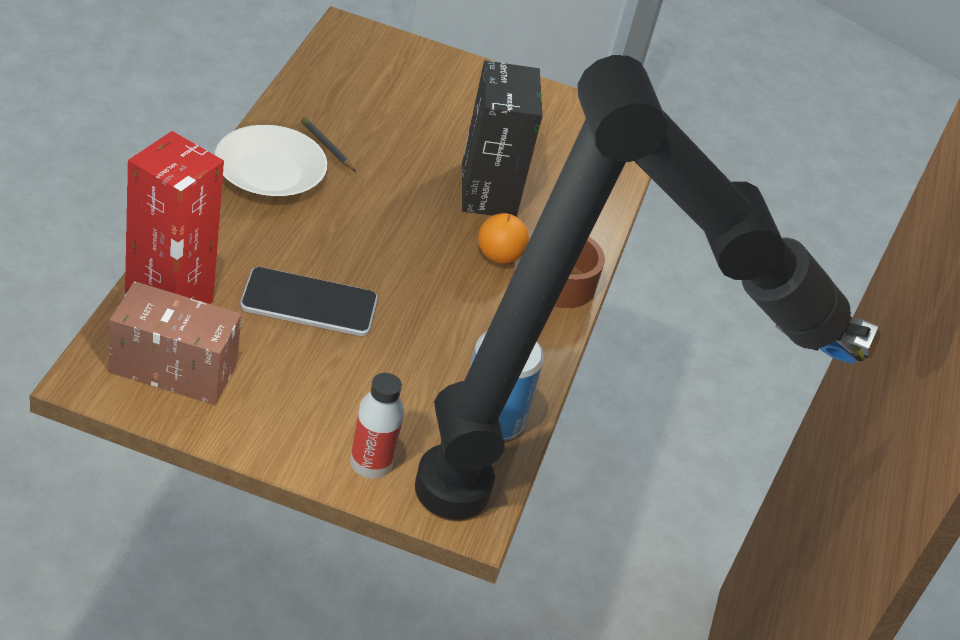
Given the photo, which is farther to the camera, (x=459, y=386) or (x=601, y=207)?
(x=459, y=386)

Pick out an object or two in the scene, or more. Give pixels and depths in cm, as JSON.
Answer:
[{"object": "phone", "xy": [309, 301], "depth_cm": 174.7}, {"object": "pencil", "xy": [327, 143], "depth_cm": 196.1}]

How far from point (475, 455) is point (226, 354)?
295mm

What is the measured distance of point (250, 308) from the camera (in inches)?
67.85

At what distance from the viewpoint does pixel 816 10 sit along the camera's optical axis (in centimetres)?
431.9

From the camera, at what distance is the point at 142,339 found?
5.183 ft

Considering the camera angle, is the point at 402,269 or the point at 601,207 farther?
the point at 402,269

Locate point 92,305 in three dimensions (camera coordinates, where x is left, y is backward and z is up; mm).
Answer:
(766, -2998, 29)

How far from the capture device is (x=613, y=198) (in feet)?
6.554

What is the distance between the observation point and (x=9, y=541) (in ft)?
8.444

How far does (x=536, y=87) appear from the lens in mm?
1858

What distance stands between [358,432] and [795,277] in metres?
0.470

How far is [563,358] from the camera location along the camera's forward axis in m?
1.767

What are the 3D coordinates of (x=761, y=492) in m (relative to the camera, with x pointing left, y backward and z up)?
(-0.549, -2.960, -0.337)

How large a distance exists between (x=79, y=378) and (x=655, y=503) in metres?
1.514

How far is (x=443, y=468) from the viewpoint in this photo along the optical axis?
1.545 metres

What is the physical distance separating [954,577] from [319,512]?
1.729 metres
